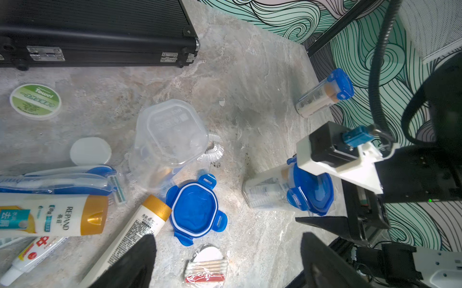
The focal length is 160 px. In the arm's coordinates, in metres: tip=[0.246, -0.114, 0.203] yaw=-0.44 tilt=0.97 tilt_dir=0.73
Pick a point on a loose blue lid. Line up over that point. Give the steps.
Loose blue lid: at (195, 212)
Going straight down, the gripper lands at: (163, 225)
Offset right in the picture ≈ 0.048 m
Offset up in the picture ≈ 0.020 m
Picture right, in the arm's axes = (cos(yaw), sin(yaw)) = (cos(-0.44), sin(-0.44)) = (0.905, -0.426)
Picture up, in the arm's axes = (-sin(yaw), cos(yaw)) = (0.426, 0.905)
Move = offset right × picture right + offset up × picture up = 0.048 × (0.905, -0.426) + 0.020 × (0.426, 0.905) = (0.052, -0.002) m
Goal = tip + move = (0.246, -0.114) + (0.052, -0.002) = (0.298, -0.116) m
Length of the move = √(0.052² + (-0.002)²) = 0.052 m
Lined up before the move (within 0.02 m)? 0.052 ≥ 0.02, so no
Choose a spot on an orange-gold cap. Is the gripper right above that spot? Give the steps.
Orange-gold cap: at (157, 207)
Going straight down, the gripper lands at: (163, 225)
Offset right in the picture ≈ -0.017 m
Offset up in the picture ≈ 0.024 m
Picture right, in the arm's axes = (cos(yaw), sin(yaw)) = (cos(-0.44), sin(-0.44)) = (0.905, -0.426)
Picture up, in the arm's axes = (-sin(yaw), cos(yaw)) = (0.426, 0.905)
Move = offset right × picture right + offset up × picture up = -0.017 × (0.905, -0.426) + 0.024 × (0.426, 0.905) = (-0.005, 0.029) m
Goal = tip + move = (0.246, -0.114) + (-0.005, 0.029) = (0.241, -0.085) m
Length of the move = √((-0.005)² + 0.029²) = 0.029 m
Lined up (within 0.02 m)? 0.029 ≥ 0.02, so no
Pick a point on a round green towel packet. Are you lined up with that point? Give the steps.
Round green towel packet: at (35, 101)
Going straight down, the gripper lands at: (163, 225)
Offset right in the picture ≈ -0.190 m
Offset up in the picture ≈ 0.148 m
Picture right, in the arm's axes = (cos(yaw), sin(yaw)) = (cos(-0.44), sin(-0.44)) = (0.905, -0.426)
Picture up, in the arm's axes = (-sin(yaw), cos(yaw)) = (0.426, 0.905)
Move = offset right × picture right + offset up × picture up = -0.190 × (0.905, -0.426) + 0.148 × (0.426, 0.905) = (-0.109, 0.215) m
Goal = tip + move = (0.246, -0.114) + (-0.109, 0.215) = (0.137, 0.101) m
Length of the move = √((-0.109)² + 0.215²) = 0.241 m
Lined up (within 0.02 m)? 0.241 ≥ 0.02, so no
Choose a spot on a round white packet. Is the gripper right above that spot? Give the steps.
Round white packet: at (90, 150)
Going straight down, the gripper lands at: (163, 225)
Offset right in the picture ≈ -0.117 m
Offset up in the picture ≈ 0.095 m
Picture right, in the arm's axes = (cos(yaw), sin(yaw)) = (cos(-0.44), sin(-0.44)) = (0.905, -0.426)
Picture up, in the arm's axes = (-sin(yaw), cos(yaw)) = (0.426, 0.905)
Move = offset right × picture right + offset up × picture up = -0.117 × (0.905, -0.426) + 0.095 × (0.426, 0.905) = (-0.065, 0.136) m
Goal = tip + move = (0.246, -0.114) + (-0.065, 0.136) = (0.181, 0.022) m
Length of the move = √((-0.065)² + 0.136²) = 0.151 m
Lined up (within 0.02 m)? 0.151 ≥ 0.02, so no
